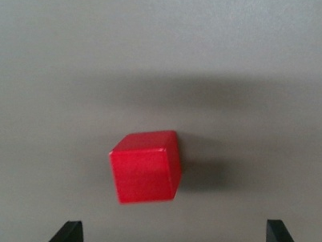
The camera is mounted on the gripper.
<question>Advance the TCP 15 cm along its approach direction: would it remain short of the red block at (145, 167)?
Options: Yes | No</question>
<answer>No</answer>
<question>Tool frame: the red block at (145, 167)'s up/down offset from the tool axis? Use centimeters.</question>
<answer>0.7 cm up</answer>
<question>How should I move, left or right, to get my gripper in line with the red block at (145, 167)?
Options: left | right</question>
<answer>left</answer>
